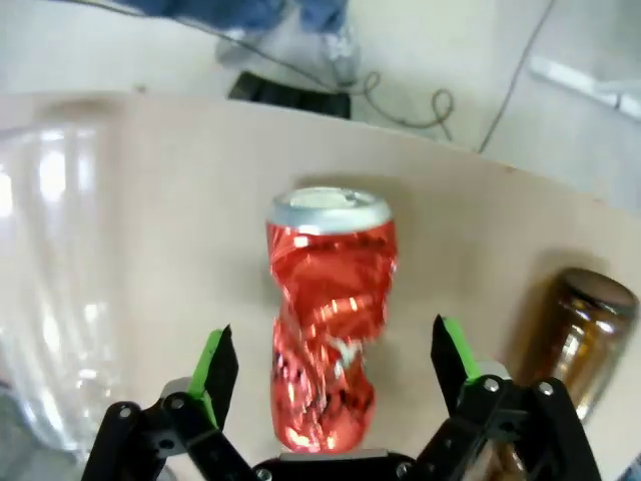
Operator: 80 in: is point (388, 45) farther than that from the camera? Answer yes or no.
Robot: No.
Operator: In this picture, how far from the camera is point (317, 369) in inches?
Robot: 5.8 in.
Operator: If I'm looking through this camera, how far away is point (106, 404) in inches?
Robot: 9.7 in.
Operator: Along the camera's optical axis, how much farther is point (472, 49) than point (337, 134) in inches?
Robot: 26.8 in.
